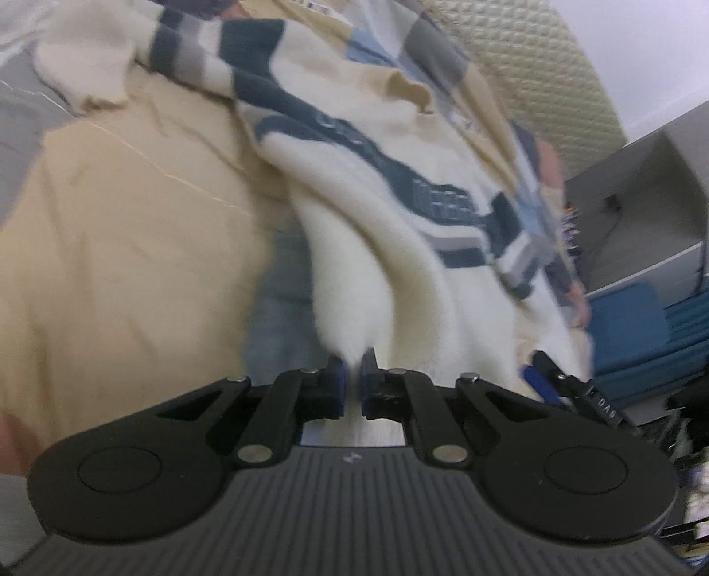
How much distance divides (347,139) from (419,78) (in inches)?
17.84

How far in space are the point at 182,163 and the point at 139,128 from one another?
0.202ft

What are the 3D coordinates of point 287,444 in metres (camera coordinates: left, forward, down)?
(0.014, 0.063, 0.035)

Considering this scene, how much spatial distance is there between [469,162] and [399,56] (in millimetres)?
310

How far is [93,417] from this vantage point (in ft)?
0.494

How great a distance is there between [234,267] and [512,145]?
0.787 meters

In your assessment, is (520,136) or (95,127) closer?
(95,127)

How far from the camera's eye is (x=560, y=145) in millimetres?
1165

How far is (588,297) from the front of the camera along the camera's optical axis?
1.458 meters

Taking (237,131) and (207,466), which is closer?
(207,466)

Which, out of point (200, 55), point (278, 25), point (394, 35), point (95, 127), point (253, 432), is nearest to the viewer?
point (253, 432)

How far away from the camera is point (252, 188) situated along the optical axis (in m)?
0.305

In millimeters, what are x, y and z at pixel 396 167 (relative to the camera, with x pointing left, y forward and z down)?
(-61, 449, -156)

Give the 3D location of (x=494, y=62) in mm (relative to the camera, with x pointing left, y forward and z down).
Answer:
(-507, 929, -776)

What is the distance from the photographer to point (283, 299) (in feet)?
0.924

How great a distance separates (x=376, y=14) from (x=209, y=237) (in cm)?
67.7

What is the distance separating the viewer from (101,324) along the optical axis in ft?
0.577

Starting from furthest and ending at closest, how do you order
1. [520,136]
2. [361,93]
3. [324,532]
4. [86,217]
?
1. [520,136]
2. [361,93]
3. [86,217]
4. [324,532]

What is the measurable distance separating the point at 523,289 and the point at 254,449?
605 millimetres

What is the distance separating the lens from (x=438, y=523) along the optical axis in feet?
0.134

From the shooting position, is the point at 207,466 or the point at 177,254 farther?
the point at 177,254

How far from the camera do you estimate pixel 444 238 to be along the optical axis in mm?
419

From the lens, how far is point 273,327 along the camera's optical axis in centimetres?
26.6
